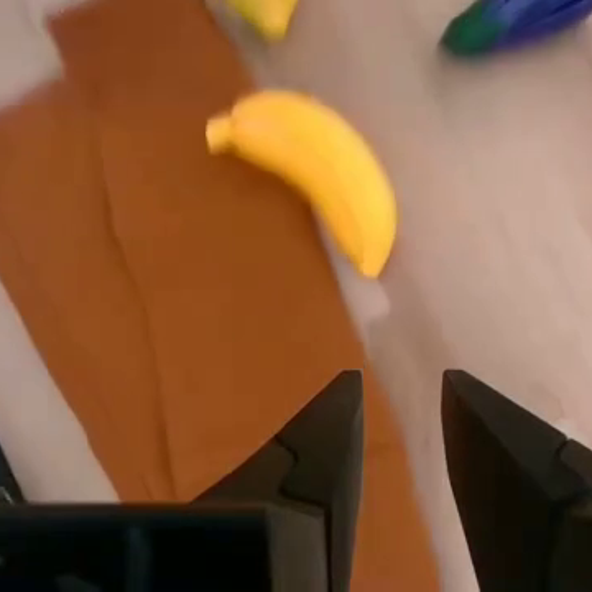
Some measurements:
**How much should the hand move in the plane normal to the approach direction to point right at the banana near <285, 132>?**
Left 4.3 cm; up 4.3 cm

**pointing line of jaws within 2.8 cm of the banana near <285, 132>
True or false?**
False

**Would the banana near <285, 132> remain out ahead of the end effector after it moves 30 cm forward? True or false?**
False

